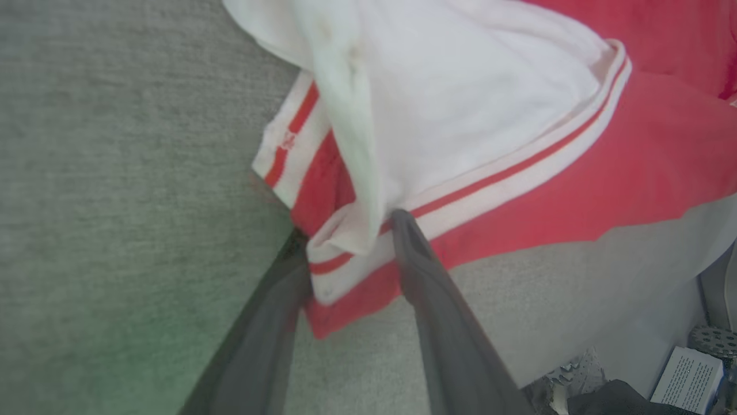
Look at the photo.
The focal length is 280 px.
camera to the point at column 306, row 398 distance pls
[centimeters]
11.0 cm

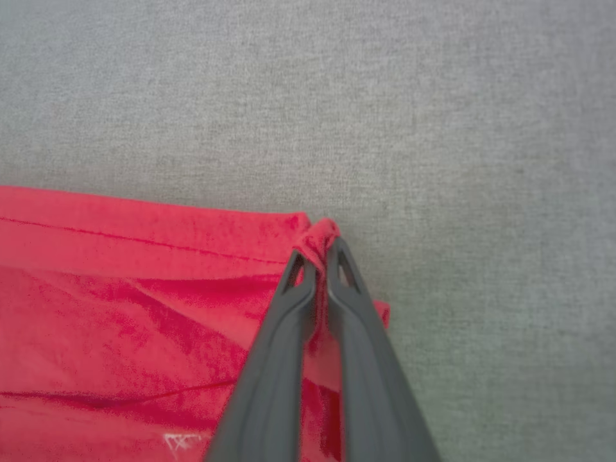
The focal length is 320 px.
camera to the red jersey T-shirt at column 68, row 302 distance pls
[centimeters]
17.8 cm

